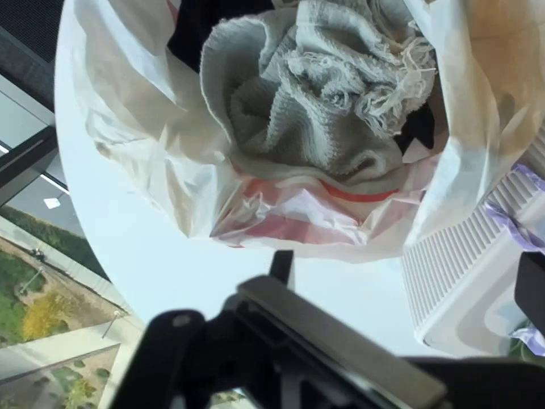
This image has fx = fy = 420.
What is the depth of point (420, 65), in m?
0.27
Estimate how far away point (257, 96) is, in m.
0.31
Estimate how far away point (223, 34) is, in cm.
27.9
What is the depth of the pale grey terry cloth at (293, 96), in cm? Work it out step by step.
True span ≈ 15.4 cm
Opposite edges: (204, 96), (427, 96)
Span in the image = 427 - 204 = 223 px
Distance from the camera = focal length × true span / span in the image = 420 × 15.4 / 223 = 29.0 cm
